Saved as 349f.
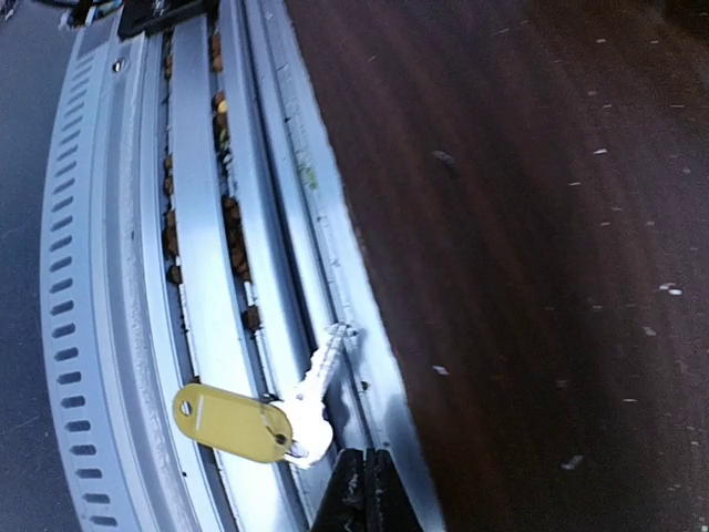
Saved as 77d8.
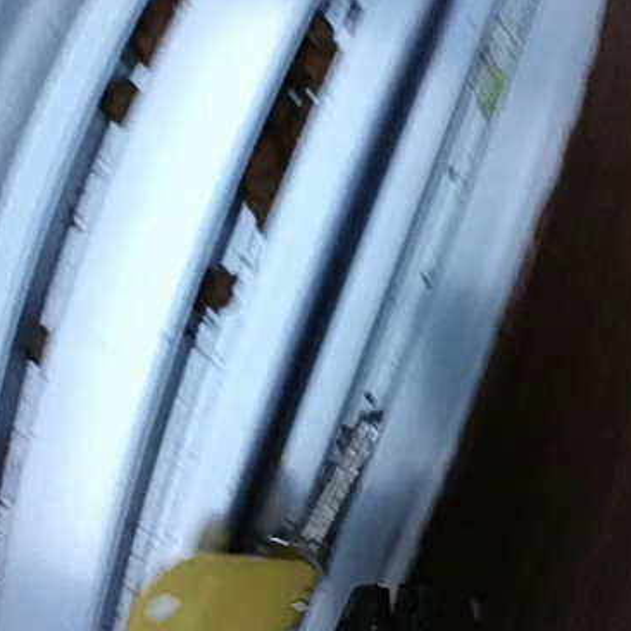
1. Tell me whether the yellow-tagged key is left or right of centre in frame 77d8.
left
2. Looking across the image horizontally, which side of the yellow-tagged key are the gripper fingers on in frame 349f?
right
